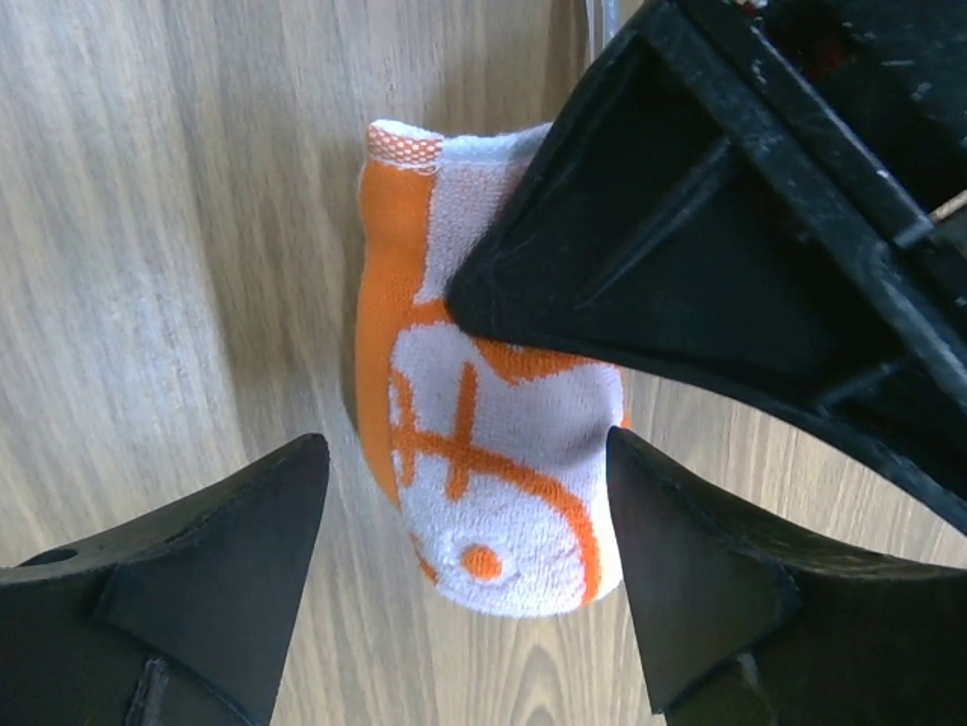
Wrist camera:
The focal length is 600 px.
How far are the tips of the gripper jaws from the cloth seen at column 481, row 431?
I estimate 0.2 in.
